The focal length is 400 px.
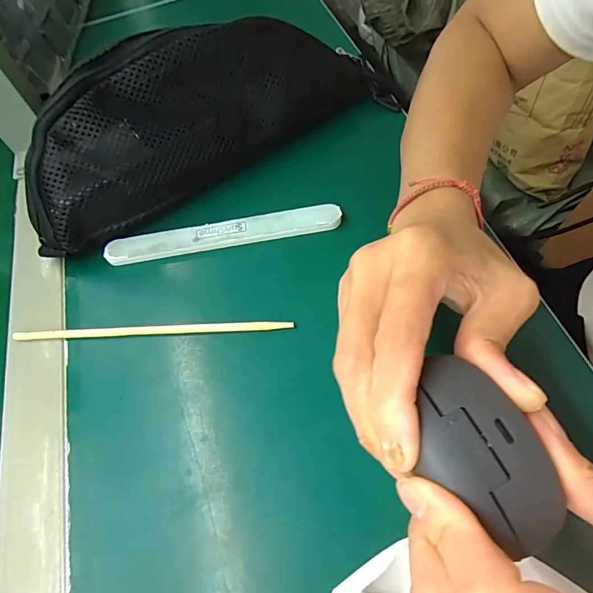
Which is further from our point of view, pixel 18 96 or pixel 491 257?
pixel 18 96

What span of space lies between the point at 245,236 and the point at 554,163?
89.0cm

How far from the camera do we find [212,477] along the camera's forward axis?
0.218m

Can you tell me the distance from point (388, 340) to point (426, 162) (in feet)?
0.500

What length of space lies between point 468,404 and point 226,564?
0.146 m

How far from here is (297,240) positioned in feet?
0.968

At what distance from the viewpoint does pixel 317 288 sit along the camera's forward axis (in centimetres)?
26.9

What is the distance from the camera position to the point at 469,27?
295 mm

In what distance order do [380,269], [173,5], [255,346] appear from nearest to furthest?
[380,269]
[255,346]
[173,5]

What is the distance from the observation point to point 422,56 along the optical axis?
1.039 m

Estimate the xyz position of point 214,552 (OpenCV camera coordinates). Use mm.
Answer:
(-41, 128, 200)

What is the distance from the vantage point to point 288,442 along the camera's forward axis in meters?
0.224

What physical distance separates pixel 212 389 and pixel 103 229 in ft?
0.491

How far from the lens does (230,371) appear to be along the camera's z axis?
24.9 cm

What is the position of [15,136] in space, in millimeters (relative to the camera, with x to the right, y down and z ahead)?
(-249, -142, 358)

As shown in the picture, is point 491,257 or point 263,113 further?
point 263,113

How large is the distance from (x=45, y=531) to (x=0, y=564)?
25 mm

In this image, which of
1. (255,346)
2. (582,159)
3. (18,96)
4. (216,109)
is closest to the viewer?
(255,346)

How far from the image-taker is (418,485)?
5.21 inches

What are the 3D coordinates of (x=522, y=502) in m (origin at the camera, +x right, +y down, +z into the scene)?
(0.072, 0.066, 0.127)

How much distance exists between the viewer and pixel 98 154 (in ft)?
0.892
